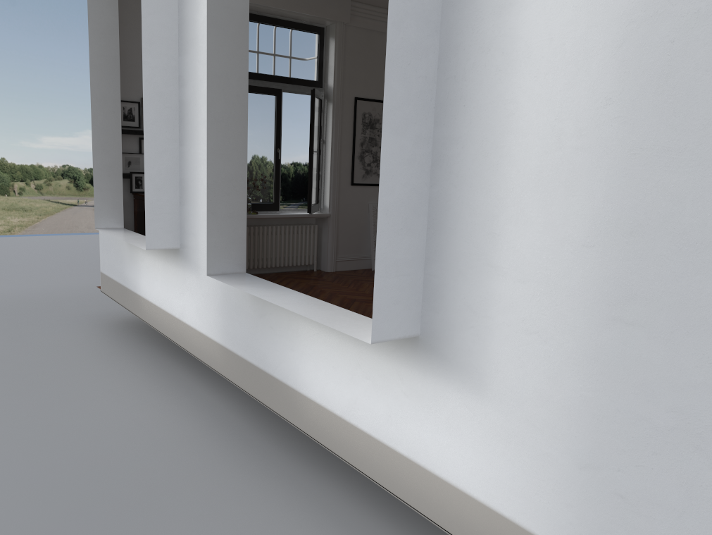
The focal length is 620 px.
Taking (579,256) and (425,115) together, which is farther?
(425,115)

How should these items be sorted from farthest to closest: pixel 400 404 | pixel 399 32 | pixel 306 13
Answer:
pixel 306 13
pixel 400 404
pixel 399 32

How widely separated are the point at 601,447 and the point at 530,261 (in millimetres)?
734

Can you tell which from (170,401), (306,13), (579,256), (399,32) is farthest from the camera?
(306,13)

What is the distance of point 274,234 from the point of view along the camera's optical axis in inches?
362

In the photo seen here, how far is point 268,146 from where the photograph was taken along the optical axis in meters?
9.08

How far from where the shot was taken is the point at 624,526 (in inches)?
86.6

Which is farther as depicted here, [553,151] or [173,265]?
[173,265]

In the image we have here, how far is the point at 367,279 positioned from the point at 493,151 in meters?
6.70

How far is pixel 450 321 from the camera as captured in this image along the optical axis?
9.32 feet

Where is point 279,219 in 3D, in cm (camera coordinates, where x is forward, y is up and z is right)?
(950, 73, -116)

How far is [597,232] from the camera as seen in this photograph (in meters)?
2.22

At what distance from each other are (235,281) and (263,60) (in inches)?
220

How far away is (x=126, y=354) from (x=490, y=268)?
16.4 feet

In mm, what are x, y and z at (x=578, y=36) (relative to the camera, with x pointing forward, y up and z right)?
(2239, 820, 790)

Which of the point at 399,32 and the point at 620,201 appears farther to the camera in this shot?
the point at 399,32

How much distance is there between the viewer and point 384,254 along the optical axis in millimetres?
2800

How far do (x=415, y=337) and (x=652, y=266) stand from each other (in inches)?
49.0

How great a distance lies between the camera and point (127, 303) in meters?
6.86

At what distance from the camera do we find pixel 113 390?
553 cm

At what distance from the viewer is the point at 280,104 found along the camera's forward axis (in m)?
9.07

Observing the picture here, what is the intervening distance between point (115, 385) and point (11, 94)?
6354 millimetres

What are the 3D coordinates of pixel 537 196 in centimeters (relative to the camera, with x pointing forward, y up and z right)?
(242, 27, 70)
